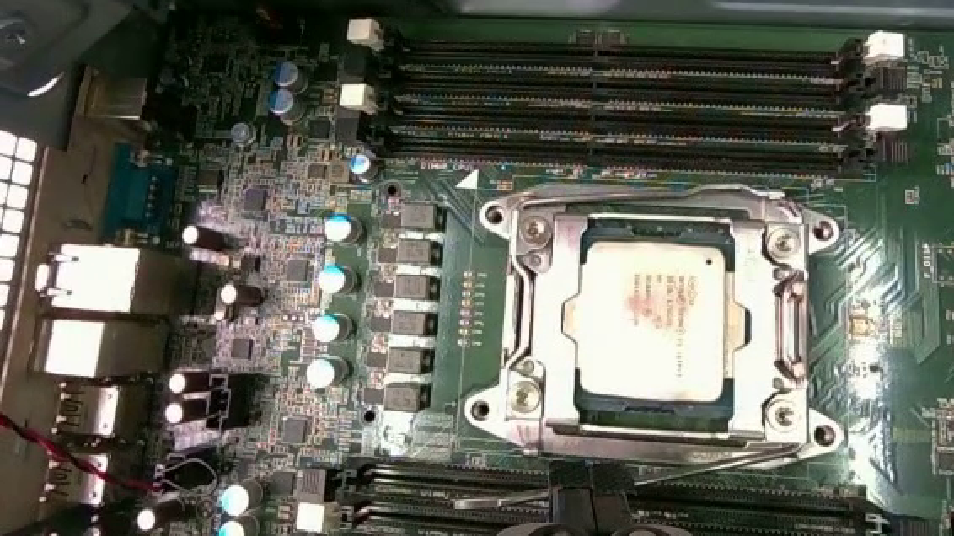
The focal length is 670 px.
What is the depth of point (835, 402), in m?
0.181
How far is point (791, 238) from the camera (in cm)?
18.5
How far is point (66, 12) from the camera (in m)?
0.152
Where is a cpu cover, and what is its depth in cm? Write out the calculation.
Pixel: (659, 230)
Edges: (649, 461), (652, 187)
Apparent span = √((652 − 649)² + (461 − 187)²) = 274 px
Actual span ≈ 7.6 cm
Distance = focal length × actual span / apparent span = 670 × 7.6 / 274 = 18.6 cm
